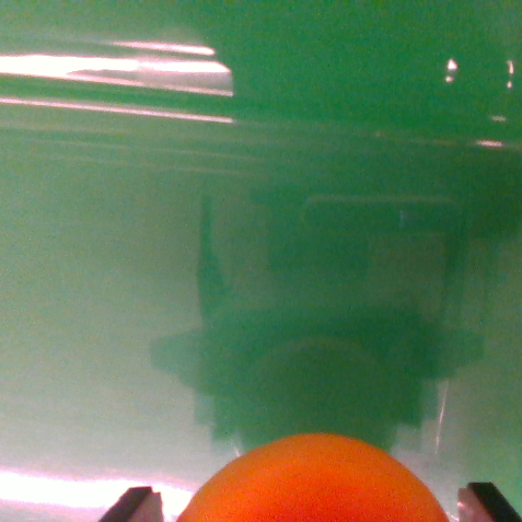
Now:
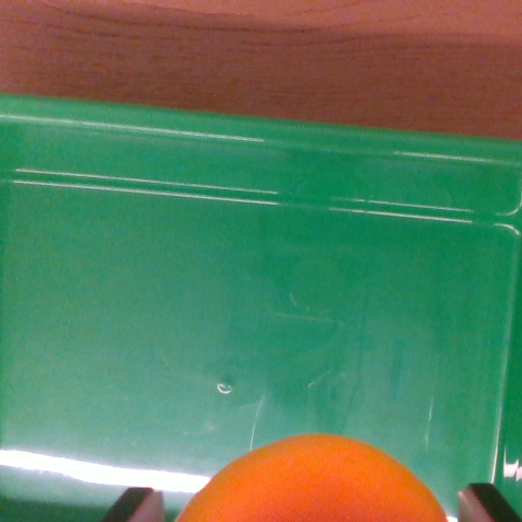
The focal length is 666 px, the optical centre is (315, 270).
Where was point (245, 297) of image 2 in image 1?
[176, 335]
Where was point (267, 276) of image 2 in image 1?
[225, 288]
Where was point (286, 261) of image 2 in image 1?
[267, 254]
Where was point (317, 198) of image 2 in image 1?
[339, 111]
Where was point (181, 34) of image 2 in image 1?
out of view
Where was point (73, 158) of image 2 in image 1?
out of view
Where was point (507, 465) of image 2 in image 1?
out of view
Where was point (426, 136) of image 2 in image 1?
out of view
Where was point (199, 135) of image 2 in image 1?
out of view
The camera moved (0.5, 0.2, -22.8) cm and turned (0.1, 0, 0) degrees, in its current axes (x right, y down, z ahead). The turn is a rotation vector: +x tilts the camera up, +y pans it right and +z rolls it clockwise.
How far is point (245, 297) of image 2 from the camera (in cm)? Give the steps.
In image 1: (176, 335)
Lens distortion: small
Without the rotation = (176, 335) rotated by (-0.1, 0, 0) degrees = (176, 336)
Parallax in x = 176 - 245 = -69 px
Pixels from centre = 176 - 315 = -139 px
Depth = (focal length × move right - pixels from centre × move ahead) / parallax = (666 × 0.5 - (-139) × (-22.8)) / (-69) = (333 - 3169.2) / (-69) = -2836.2 / (-69) = 41.1 cm
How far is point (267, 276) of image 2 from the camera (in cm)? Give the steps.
In image 1: (225, 288)
Lens distortion: small
Without the rotation = (225, 288) rotated by (-0.1, 0, 0) degrees = (225, 289)
Parallax in x = 225 - 267 = -42 px
Pixels from centre = 225 - 315 = -90 px
Depth = (focal length × move right - pixels from centre × move ahead) / parallax = (666 × 0.5 - (-90) × (-22.8)) / (-42) = (333 - 2052) / (-42) = -1719 / (-42) = 40.9 cm
